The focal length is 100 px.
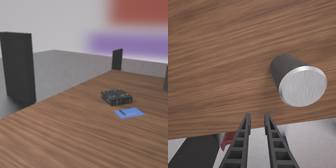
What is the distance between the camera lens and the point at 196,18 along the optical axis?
20.9 centimetres

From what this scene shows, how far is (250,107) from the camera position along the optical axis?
304 millimetres

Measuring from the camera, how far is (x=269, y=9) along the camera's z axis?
0.196 metres

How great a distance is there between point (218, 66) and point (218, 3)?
13.3 centimetres

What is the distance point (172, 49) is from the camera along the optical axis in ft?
0.786

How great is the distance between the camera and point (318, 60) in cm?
23.4

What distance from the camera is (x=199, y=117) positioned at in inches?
13.13

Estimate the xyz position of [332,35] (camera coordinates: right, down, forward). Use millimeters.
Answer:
(175, -106, 210)

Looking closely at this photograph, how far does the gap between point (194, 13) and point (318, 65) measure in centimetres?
30.7

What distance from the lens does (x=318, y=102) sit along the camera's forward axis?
284mm

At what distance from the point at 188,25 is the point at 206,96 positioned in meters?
0.188

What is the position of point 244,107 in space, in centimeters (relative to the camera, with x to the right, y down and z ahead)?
(-2.5, 7.6, 30.6)

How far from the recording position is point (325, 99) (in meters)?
0.279

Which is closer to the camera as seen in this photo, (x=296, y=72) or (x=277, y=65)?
(x=296, y=72)

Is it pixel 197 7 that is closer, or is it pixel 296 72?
pixel 296 72

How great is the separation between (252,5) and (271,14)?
4.2cm

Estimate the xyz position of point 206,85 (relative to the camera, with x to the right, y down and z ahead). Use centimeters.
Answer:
(-13.1, 0.3, 27.8)

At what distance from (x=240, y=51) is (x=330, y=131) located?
163.7cm

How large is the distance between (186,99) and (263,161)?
1920 millimetres

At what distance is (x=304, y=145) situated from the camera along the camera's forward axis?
1.411 meters
